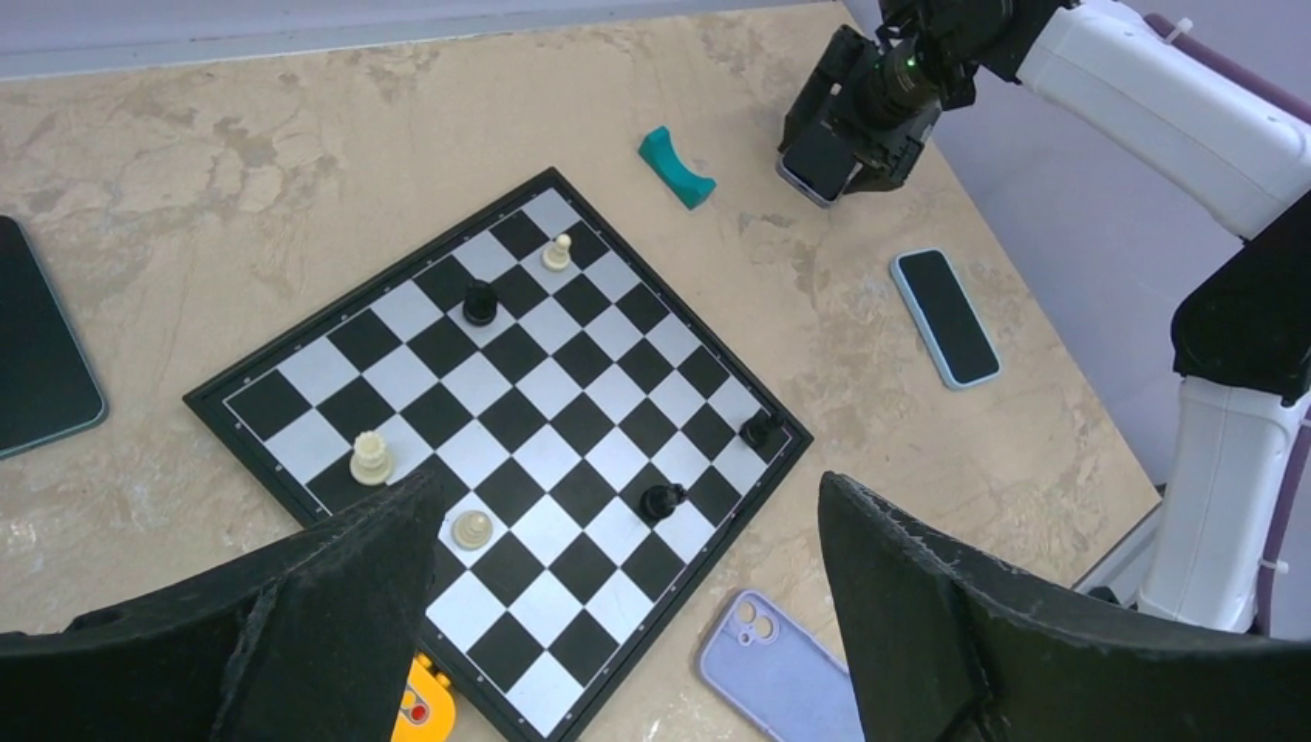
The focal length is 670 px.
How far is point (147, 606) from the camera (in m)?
0.08
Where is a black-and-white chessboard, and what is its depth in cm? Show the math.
Location: (580, 402)
Edge pixels: (366, 282), (677, 608)
Span in the image = √((677 - 366)² + (608 - 282)²) = 451 px
Physical span ≈ 31.2 cm
Depth = focal length · physical span / span in the image = 670 · 31.2 / 451 = 46.4 cm
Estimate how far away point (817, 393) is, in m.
0.60
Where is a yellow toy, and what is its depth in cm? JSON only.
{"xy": [435, 699], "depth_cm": 37.7}
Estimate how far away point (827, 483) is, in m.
0.14
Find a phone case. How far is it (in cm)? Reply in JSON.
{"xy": [767, 665], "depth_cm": 48.9}
